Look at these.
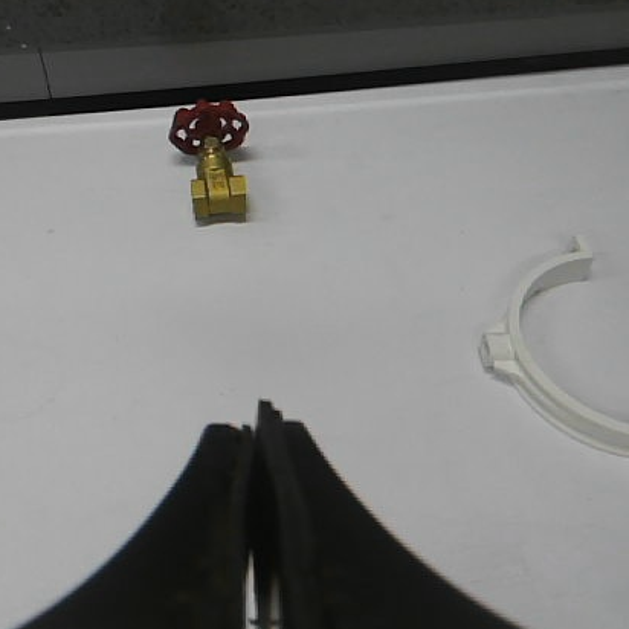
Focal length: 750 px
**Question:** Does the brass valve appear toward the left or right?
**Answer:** left

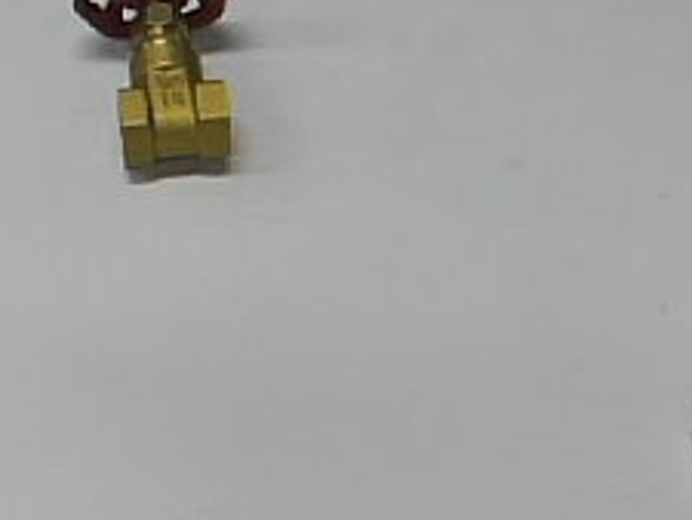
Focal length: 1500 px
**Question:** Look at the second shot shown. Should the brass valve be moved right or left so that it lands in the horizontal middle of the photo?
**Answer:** right

